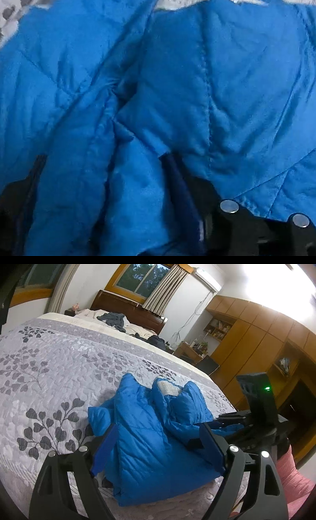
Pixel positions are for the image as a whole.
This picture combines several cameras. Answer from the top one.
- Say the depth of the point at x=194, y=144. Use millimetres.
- Approximately 131 millimetres.
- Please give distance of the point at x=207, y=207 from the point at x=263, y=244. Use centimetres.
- Best guess: 2.6 centimetres.
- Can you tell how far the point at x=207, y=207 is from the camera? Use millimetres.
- Roughly 90 millimetres from the viewpoint.
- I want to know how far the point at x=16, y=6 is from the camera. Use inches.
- The point at x=16, y=6 sits about 8.8 inches away.
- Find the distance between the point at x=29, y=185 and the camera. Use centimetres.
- The depth is 9.1 centimetres.
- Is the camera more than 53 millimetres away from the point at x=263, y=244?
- Yes
